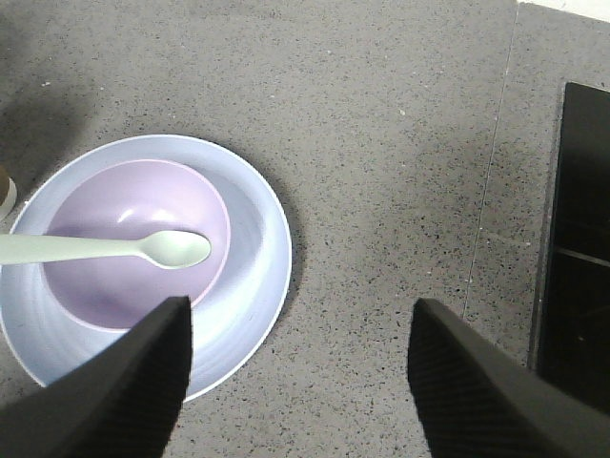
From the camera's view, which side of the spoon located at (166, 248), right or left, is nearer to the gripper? right
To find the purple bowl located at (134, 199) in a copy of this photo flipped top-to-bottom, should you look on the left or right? left
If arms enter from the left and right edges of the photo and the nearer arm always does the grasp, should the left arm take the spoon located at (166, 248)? yes
